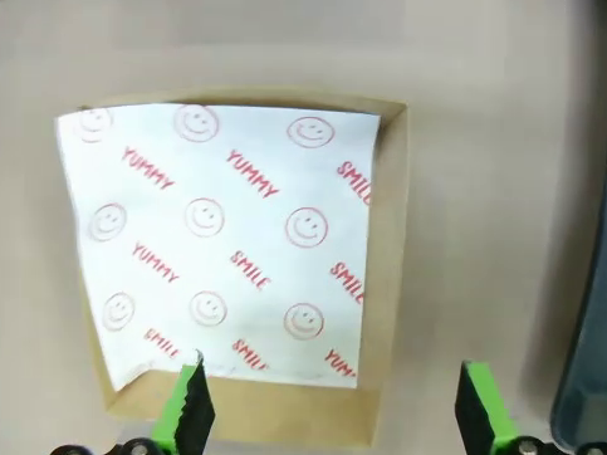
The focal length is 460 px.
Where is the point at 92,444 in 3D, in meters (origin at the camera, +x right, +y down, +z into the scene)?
(-0.134, 0.133, 0.241)

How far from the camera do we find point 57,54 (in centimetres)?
19.3

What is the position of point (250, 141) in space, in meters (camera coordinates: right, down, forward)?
(-0.021, -0.034, 0.178)

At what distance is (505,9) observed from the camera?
0.167 meters

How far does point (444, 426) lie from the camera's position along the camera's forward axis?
0.690 feet

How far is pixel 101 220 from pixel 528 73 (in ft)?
0.626

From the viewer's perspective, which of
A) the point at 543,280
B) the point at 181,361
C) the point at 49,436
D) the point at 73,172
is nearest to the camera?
the point at 73,172

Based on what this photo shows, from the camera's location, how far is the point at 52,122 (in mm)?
200

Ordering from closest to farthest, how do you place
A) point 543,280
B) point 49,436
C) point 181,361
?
point 543,280, point 181,361, point 49,436

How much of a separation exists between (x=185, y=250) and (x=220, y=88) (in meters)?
0.072

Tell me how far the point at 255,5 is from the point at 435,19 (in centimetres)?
7.6

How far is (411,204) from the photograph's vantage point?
19.0 centimetres

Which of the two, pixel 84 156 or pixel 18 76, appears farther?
pixel 18 76

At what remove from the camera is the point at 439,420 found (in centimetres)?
21.0

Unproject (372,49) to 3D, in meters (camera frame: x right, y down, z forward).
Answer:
(0.028, -0.074, 0.178)

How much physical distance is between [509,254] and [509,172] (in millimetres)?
37

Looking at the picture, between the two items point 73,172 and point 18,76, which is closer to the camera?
point 73,172

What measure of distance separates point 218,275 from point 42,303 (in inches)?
4.35

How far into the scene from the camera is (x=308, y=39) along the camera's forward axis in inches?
7.11

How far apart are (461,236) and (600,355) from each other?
96mm

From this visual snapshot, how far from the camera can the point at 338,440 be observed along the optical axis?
186 mm

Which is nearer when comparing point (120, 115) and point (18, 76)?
point (120, 115)

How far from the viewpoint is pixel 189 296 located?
205 millimetres
